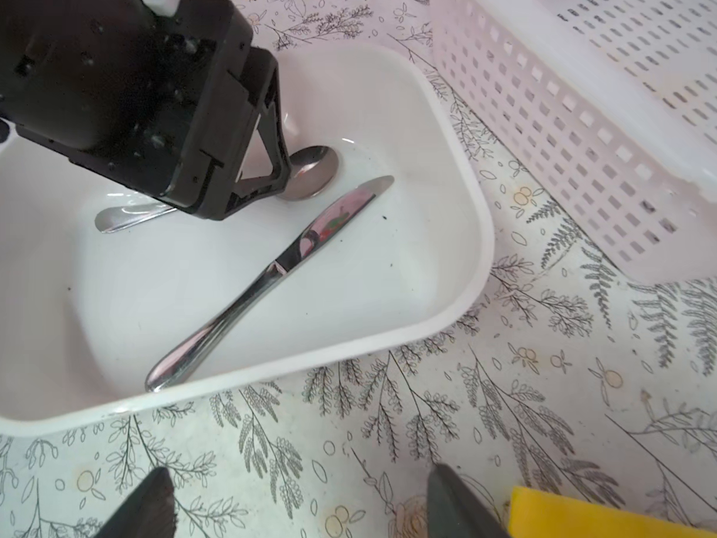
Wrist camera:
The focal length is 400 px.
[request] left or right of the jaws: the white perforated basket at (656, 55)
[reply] Right.
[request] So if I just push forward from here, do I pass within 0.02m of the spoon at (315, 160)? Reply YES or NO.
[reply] NO.
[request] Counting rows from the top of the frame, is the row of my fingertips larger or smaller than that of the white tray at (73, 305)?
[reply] Larger.
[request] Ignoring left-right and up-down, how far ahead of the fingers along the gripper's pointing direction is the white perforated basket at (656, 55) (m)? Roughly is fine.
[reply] Roughly 0.25m.
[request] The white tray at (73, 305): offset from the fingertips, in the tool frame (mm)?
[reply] Left 136mm, down 42mm, forward 146mm.
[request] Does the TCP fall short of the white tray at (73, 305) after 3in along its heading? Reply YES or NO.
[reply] YES.
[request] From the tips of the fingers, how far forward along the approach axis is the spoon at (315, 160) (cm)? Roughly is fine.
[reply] Roughly 19cm.
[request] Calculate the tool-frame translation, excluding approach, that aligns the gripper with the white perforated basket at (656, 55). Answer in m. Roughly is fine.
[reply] Right 0.26m, up 0.09m.
